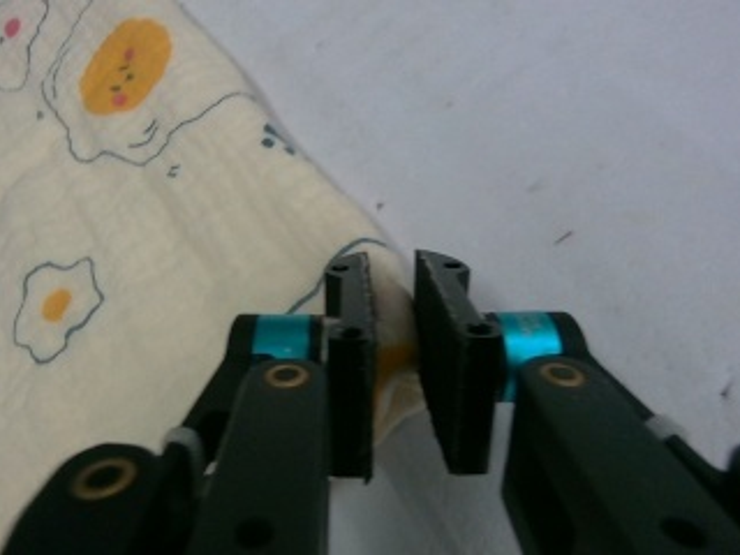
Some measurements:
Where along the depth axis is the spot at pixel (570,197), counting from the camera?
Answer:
11.9 cm
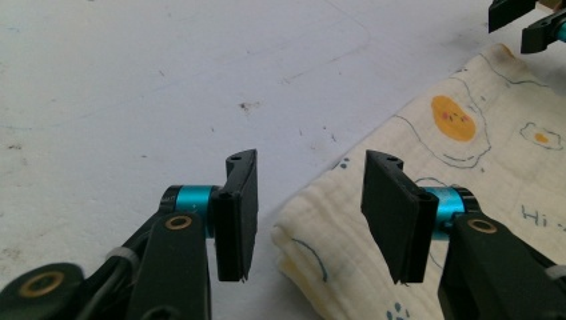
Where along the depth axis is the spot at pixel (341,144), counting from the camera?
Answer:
17.8 cm
